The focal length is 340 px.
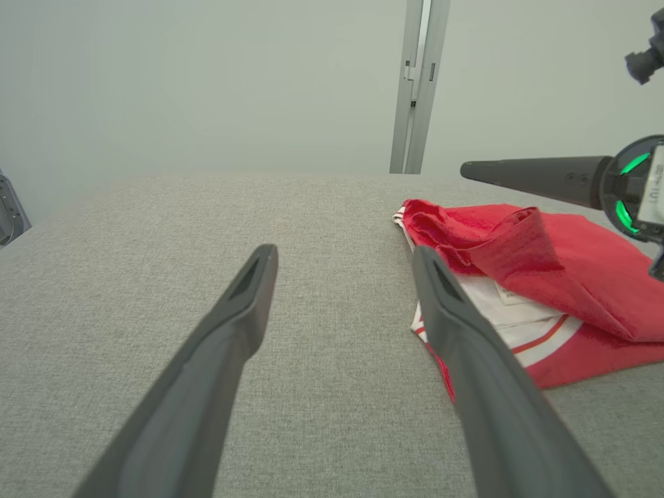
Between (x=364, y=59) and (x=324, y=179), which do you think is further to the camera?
(x=364, y=59)

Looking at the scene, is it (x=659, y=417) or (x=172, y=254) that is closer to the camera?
(x=659, y=417)

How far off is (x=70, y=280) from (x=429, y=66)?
2.414 ft

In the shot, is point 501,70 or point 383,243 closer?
point 383,243

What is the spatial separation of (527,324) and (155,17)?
84.2cm

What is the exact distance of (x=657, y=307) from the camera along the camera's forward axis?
9.72 inches

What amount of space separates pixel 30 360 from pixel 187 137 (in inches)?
26.76

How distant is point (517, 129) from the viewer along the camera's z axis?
778 mm

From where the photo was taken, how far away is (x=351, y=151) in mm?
818

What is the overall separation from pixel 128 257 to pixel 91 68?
0.654 m

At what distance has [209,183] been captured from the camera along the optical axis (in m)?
0.478

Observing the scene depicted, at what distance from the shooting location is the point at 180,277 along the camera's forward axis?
301 millimetres

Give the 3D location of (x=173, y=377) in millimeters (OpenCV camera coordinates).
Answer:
(-30, 24, 63)

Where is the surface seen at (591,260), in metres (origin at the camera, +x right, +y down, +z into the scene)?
(0.219, 0.010, 0.279)

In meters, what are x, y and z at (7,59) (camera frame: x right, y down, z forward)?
(-0.721, -0.421, 0.698)

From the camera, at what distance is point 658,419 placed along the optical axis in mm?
209

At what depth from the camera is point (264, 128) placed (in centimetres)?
78.8

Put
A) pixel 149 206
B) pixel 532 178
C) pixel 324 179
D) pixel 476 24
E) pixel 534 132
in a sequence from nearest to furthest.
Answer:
pixel 532 178 → pixel 149 206 → pixel 324 179 → pixel 476 24 → pixel 534 132

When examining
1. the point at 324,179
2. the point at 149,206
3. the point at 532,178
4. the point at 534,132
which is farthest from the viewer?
the point at 534,132

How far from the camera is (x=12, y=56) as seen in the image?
2.280 ft

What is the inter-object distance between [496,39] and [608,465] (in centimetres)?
76.4

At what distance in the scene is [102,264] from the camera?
12.48 inches

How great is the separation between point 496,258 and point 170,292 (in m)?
0.274
